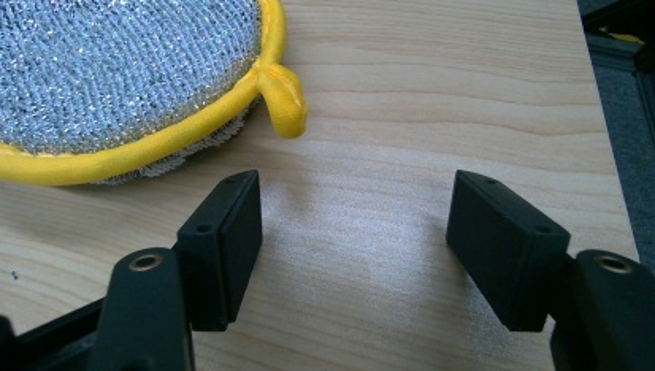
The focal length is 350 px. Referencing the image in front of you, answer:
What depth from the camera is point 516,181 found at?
0.393 feet

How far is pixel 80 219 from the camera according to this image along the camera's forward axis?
11.4cm

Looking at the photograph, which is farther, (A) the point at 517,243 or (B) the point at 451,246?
(B) the point at 451,246

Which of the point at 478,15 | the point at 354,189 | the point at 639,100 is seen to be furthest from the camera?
the point at 639,100

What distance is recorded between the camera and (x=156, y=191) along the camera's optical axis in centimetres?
11.9

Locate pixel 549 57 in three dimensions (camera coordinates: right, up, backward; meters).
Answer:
(0.095, 0.055, -0.146)

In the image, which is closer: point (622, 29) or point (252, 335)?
point (252, 335)

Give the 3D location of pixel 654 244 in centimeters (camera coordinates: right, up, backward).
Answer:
(69.8, -12.7, -73.2)

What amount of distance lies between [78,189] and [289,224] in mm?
75

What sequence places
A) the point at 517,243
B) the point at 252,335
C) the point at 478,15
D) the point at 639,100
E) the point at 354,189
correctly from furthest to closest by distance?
the point at 639,100 → the point at 478,15 → the point at 354,189 → the point at 252,335 → the point at 517,243

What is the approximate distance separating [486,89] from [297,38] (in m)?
0.083

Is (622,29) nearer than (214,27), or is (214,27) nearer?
(214,27)

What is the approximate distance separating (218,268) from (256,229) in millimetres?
24

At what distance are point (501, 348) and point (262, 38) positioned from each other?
0.121 metres

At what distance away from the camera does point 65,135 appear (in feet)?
0.310

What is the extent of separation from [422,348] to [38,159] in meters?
0.119

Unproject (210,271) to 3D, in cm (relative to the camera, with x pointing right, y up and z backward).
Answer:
(-2.3, -1.7, -6.7)

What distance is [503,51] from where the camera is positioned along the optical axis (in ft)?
0.485

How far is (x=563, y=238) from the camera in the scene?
64mm

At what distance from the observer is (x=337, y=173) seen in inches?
4.83

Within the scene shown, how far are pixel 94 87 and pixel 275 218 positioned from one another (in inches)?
2.63

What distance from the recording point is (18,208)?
0.117 m

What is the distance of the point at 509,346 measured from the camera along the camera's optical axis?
0.320ft
